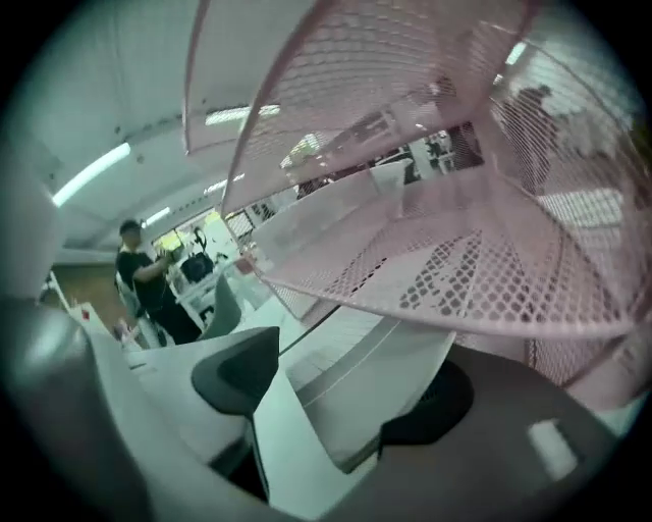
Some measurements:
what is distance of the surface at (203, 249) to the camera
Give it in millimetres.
approx. 1204 millimetres

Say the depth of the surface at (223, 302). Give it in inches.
approx. 26.3 inches

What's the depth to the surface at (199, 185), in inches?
approx. 115.8 inches

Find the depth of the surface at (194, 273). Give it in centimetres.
approx. 108.2 centimetres

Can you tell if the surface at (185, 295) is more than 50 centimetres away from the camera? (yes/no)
yes

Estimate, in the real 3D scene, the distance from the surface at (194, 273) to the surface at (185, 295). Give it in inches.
approx. 9.4 inches

